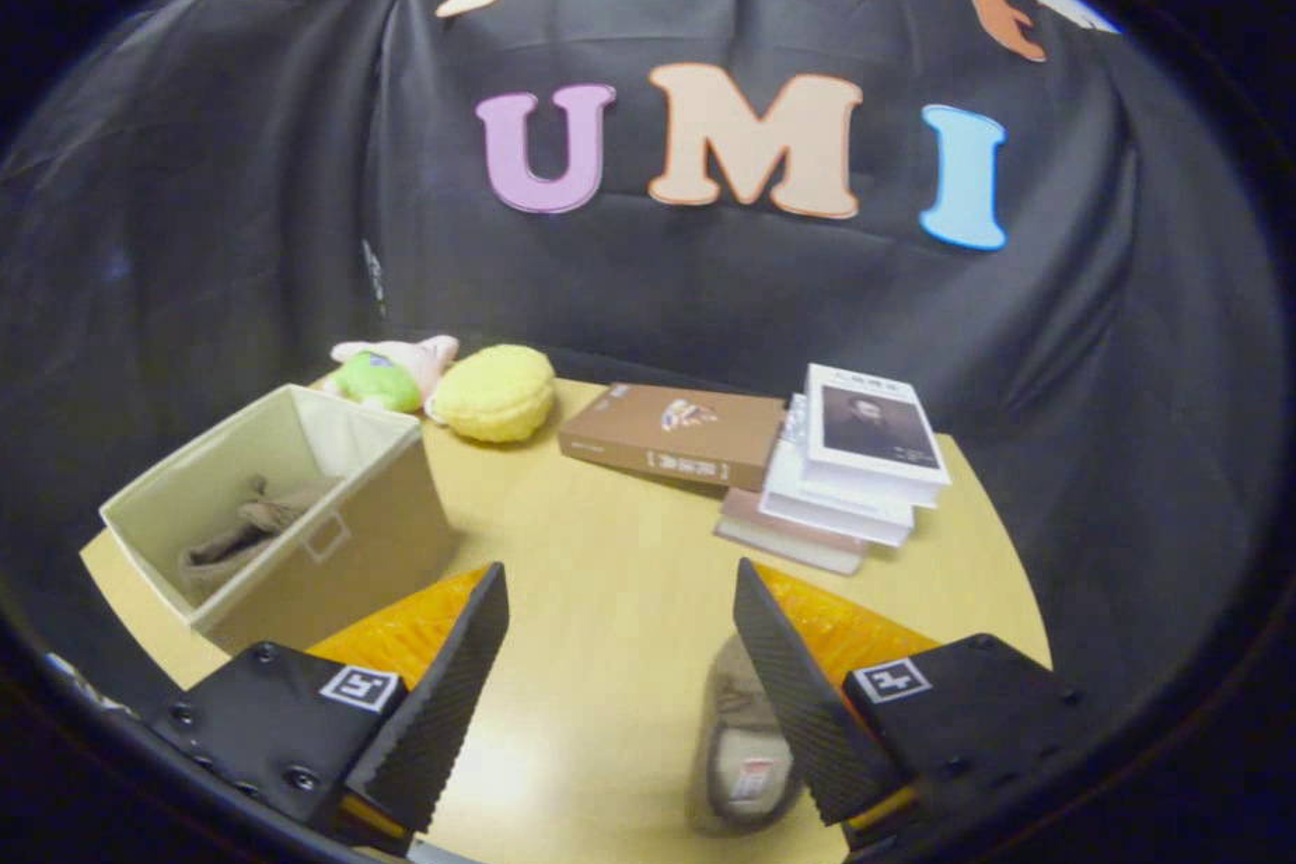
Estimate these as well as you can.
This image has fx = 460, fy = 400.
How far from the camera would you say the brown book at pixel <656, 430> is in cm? 55
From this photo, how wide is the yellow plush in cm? 16
